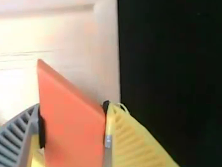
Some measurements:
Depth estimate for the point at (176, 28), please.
about 148 mm
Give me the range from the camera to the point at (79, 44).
about 134 mm
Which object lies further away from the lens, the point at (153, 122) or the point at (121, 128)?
the point at (153, 122)
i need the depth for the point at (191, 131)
about 165 mm
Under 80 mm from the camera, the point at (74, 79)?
no
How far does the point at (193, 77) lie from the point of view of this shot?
about 157 mm
